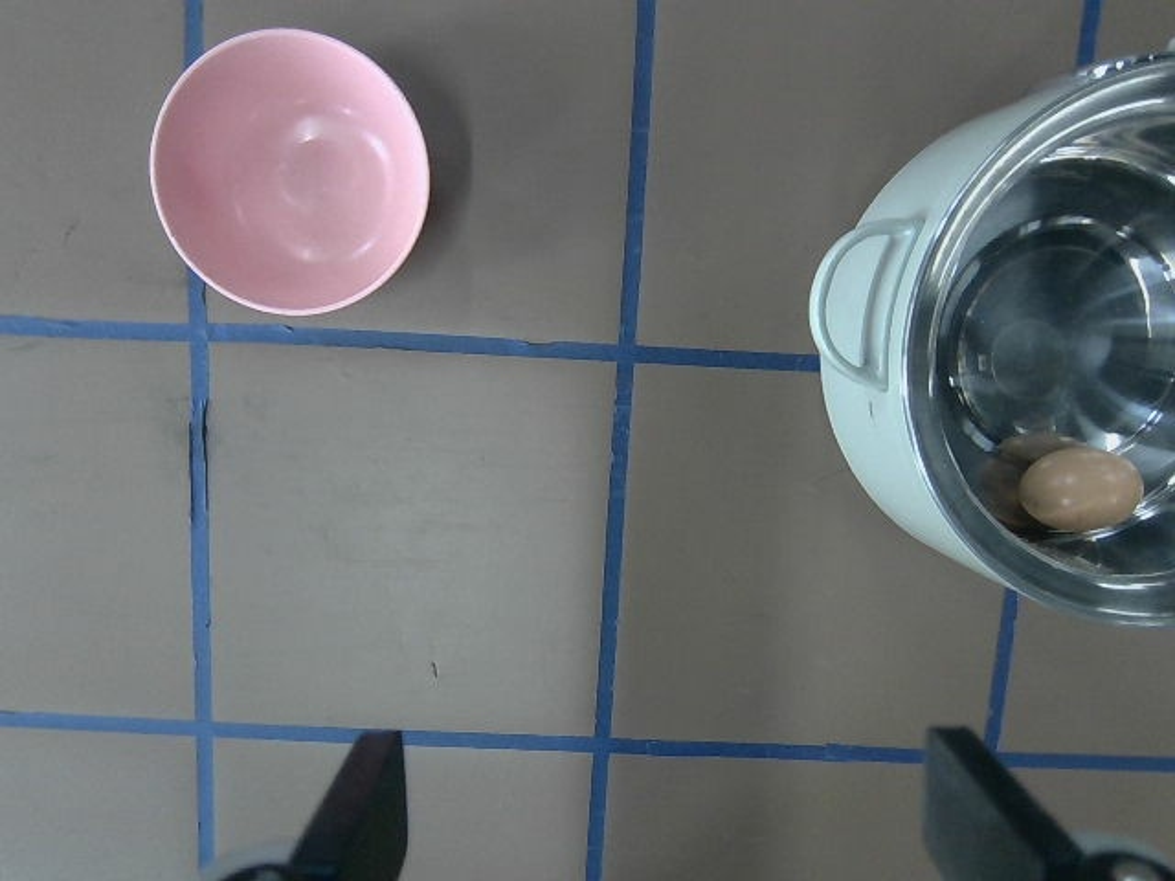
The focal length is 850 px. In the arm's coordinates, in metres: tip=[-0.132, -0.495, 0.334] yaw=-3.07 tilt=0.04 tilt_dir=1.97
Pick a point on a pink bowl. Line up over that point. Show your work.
Pink bowl: at (287, 145)
Going straight down, the gripper lands at: (607, 461)
Error right in the picture ≈ -0.171 m
Error up in the picture ≈ 0.175 m
Picture right, in the arm's axes = (cos(yaw), sin(yaw)) = (cos(-3.07), sin(-3.07)) = (-0.997, -0.072)
Picture up, in the arm's axes = (-sin(yaw), cos(yaw)) = (0.072, -0.997)
Move = error right × picture right + error up × picture up = -0.171 × (-0.997, -0.072) + 0.175 × (0.072, -0.997) = (0.183, -0.162) m
New position = tip + move = (-0.132, -0.495) + (0.183, -0.162) = (0.051, -0.657) m
Length of the move = √(0.183² + (-0.162)²) = 0.244 m
Already lined up (within 0.02 m)? 0.244 ≥ 0.02, so no
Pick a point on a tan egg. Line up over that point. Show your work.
Tan egg: at (1078, 487)
Going straight down, the gripper lands at: (607, 461)
Error right in the picture ≈ 0.233 m
Error up in the picture ≈ -0.004 m
Picture right, in the arm's axes = (cos(yaw), sin(yaw)) = (cos(-3.07), sin(-3.07)) = (-0.997, -0.072)
Picture up, in the arm's axes = (-sin(yaw), cos(yaw)) = (0.072, -0.997)
Move = error right × picture right + error up × picture up = 0.233 × (-0.997, -0.072) + (-0.004) × (0.072, -0.997) = (-0.233, -0.013) m
New position = tip + move = (-0.132, -0.495) + (-0.233, -0.013) = (-0.365, -0.508) m
Length of the move = √((-0.233)² + (-0.013)²) = 0.233 m
Already lined up (within 0.02 m)? 0.233 ≥ 0.02, so no
